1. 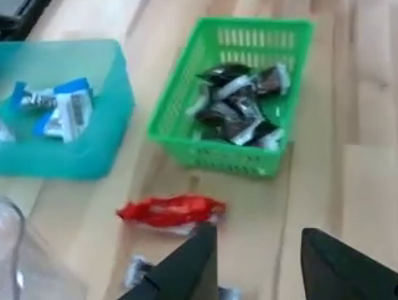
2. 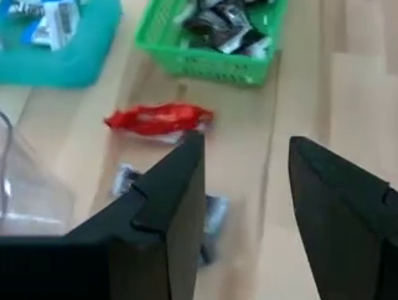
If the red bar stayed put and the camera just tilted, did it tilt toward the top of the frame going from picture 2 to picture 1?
yes
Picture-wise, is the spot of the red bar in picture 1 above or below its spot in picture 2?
below
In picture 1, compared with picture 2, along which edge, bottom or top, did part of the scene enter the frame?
top
